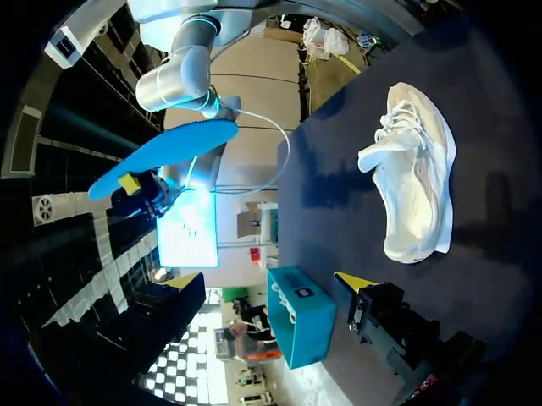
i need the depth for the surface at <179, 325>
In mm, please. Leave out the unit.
65
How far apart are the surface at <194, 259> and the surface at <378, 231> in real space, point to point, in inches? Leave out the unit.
68.0
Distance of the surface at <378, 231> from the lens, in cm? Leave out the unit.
33.6
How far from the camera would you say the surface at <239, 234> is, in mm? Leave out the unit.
1831
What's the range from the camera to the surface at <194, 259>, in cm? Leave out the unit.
166.0
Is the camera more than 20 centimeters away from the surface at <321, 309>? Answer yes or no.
yes
